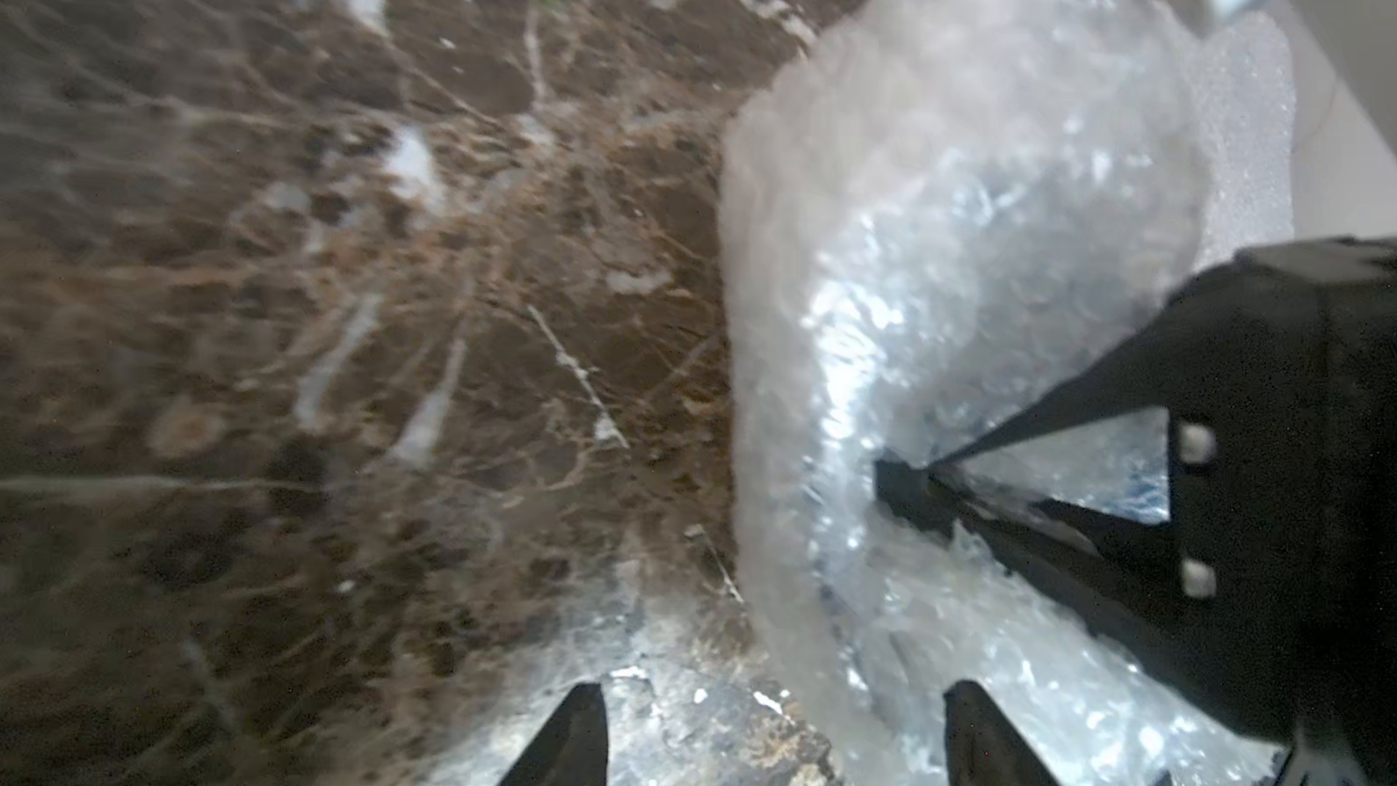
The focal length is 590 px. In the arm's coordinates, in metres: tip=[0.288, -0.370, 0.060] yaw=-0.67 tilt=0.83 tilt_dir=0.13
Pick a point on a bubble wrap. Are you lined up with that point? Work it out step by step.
Bubble wrap: at (965, 171)
Going straight down, the gripper lands at: (644, 639)
Error right in the picture: about 0.010 m
Error up in the picture: about 0.076 m
Picture right, in the arm's axes = (cos(yaw), sin(yaw)) = (cos(-0.67), sin(-0.67)) = (0.784, -0.621)
Picture up, in the arm's axes = (-sin(yaw), cos(yaw)) = (0.621, 0.784)
Move = error right * picture right + error up * picture up = 0.010 * (0.784, -0.621) + 0.076 * (0.621, 0.784) = (0.055, 0.053) m
Goal = tip + move = (0.288, -0.370) + (0.055, 0.053) = (0.343, -0.317) m
Distance to move = sqrt(0.055^2 + 0.053^2) = 0.076 m
Lined up (within 0.02 m)? 0.076 >= 0.02, so no
